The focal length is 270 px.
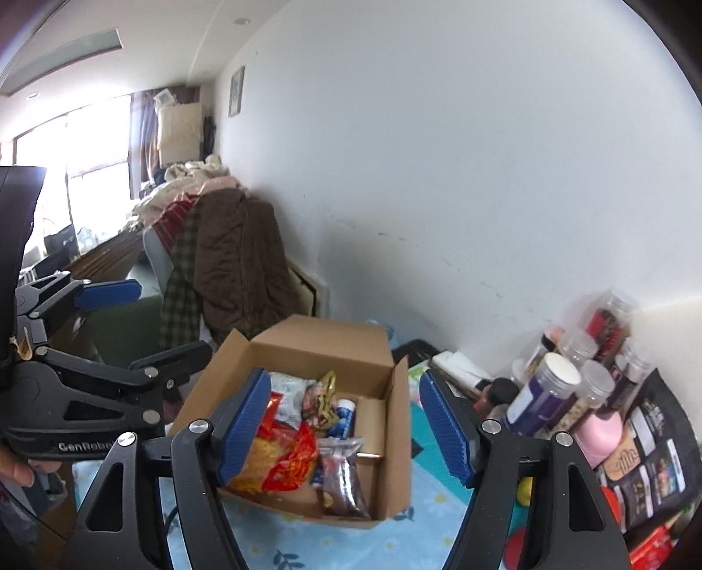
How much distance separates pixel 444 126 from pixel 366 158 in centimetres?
25.6

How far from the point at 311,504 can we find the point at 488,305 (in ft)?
1.527

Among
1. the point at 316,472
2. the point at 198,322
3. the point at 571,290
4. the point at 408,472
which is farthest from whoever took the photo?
the point at 198,322

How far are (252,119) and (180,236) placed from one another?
1.043 m

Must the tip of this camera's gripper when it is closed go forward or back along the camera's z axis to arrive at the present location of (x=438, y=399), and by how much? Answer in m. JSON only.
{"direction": "back", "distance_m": 0.028}

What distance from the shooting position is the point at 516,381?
382 millimetres

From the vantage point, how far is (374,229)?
0.707 meters

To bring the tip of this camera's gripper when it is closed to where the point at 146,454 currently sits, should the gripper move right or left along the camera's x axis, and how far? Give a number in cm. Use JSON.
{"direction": "left", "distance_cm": 6.8}

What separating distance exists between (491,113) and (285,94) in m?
0.940

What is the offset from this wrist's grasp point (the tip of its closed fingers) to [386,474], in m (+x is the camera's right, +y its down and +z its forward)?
(0.048, 0.176, 0.148)

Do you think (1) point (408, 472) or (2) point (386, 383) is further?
(2) point (386, 383)

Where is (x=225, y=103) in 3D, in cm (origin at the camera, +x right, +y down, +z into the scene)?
(-104.8, -171.5, 172.2)

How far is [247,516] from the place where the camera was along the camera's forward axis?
0.252m

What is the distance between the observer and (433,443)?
385 mm

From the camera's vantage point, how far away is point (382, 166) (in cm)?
62.1

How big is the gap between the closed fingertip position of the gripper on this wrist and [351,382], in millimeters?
318

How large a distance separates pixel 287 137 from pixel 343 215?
520mm

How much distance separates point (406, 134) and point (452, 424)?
0.626 meters

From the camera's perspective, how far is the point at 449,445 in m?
0.084

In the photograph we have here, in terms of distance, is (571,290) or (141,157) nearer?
(571,290)

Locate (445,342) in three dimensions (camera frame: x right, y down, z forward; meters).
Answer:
(0.232, 0.100, 0.597)

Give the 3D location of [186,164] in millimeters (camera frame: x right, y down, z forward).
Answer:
(-1420, -1207, 1886)

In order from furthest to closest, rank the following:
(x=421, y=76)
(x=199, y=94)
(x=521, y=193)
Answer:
(x=199, y=94) → (x=421, y=76) → (x=521, y=193)

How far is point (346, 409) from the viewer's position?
388mm

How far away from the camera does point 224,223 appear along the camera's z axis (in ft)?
2.460

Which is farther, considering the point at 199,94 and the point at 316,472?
the point at 199,94

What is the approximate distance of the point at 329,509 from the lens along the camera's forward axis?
0.263 m
